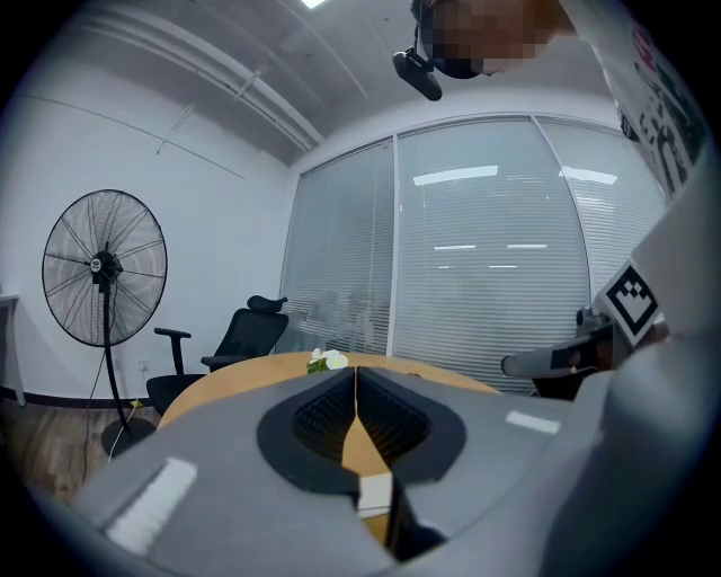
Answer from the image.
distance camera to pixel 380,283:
104.7 centimetres
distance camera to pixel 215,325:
113.5 centimetres
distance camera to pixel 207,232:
109.2 centimetres
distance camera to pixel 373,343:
101.4 centimetres
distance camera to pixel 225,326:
119.8 centimetres
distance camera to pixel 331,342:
116.6 centimetres
